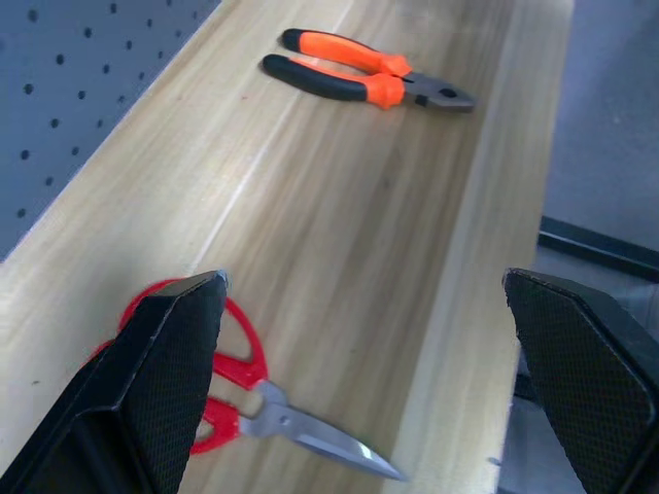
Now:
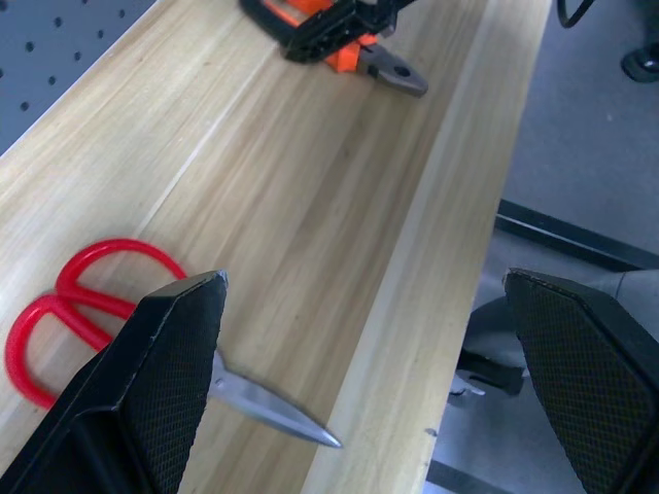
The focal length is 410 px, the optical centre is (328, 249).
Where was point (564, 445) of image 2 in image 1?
on the gripper
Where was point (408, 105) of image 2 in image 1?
[442, 131]
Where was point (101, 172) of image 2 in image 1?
[151, 212]
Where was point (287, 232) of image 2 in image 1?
[336, 264]
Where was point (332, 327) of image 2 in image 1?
[387, 359]
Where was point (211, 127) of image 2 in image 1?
[253, 162]
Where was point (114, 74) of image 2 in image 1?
[155, 114]
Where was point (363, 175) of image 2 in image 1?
[405, 204]
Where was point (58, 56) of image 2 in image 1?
[103, 100]
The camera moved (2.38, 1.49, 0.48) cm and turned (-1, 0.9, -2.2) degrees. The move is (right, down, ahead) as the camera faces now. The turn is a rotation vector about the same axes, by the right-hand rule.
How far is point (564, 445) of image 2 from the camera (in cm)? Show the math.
Same point in image 1: it moves with the camera, so can't triangulate
Depth by eye ≈ 7.5 cm
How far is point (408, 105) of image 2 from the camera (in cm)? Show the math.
Same point in image 1: (442, 131)
Lens distortion: small
With the camera's turn undone = (442, 131) rotated by (1, -0.9, 2.2) degrees = (440, 128)
Parallax in x = 440 − 408 = 32 px
Pixels from centre = 440 − 328 = 112 px
Depth = (focal length × move right − pixels from centre × move ahead) ÷ parallax = (410 × 2.38 − 112 × 0.48) ÷ 32 = (975.8 − 53.76) ÷ 32 = 922.04 ÷ 32 = 28.8 cm
